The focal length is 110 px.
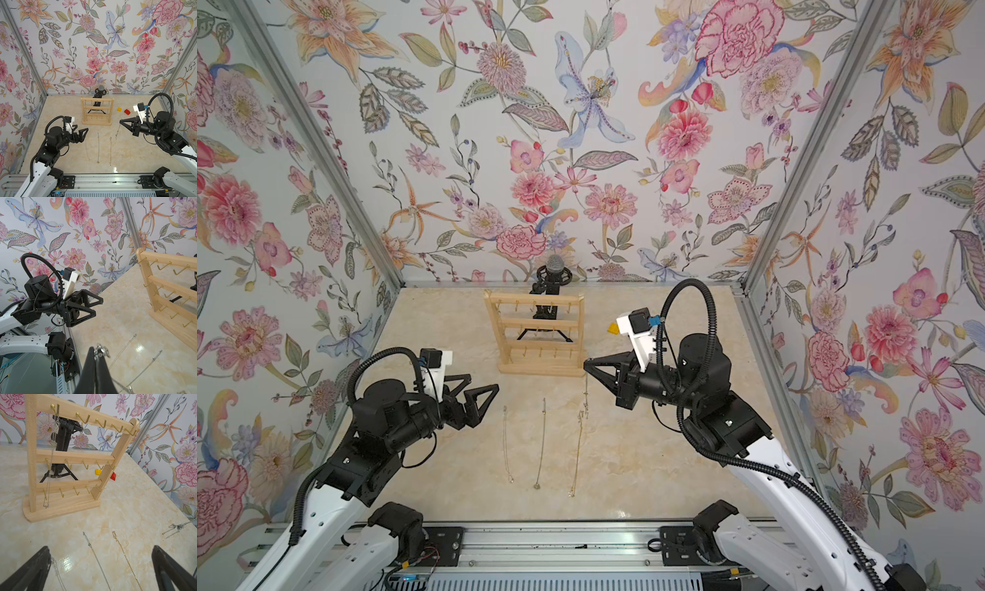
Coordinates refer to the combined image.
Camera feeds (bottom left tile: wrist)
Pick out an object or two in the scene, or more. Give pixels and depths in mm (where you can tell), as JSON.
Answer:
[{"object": "jewelry display stand", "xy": [64, 456], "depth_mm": 239}, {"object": "silver necklace", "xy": [52, 456]}]

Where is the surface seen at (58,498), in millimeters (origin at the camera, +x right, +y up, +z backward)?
(-133, -18, -367)

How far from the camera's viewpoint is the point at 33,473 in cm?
22.4

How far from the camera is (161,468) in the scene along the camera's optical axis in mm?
770

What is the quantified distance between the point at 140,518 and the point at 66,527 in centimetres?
31.5

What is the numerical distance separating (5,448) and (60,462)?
342 mm

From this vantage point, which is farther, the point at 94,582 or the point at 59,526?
the point at 59,526

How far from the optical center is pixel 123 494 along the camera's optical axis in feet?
1.728

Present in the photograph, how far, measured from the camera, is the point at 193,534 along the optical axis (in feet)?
1.791

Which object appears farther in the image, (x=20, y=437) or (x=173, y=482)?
(x=173, y=482)

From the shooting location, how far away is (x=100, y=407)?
0.553 meters

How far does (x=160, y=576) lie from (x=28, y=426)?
23.0 centimetres

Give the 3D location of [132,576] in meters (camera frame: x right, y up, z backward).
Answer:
(0.096, -0.224, -0.317)

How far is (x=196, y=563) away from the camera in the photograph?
17.27 inches

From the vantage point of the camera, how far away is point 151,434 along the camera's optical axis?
793 mm

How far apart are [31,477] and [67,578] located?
22.6 cm

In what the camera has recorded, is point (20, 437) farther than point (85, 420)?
Yes

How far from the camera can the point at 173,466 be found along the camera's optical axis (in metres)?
0.710
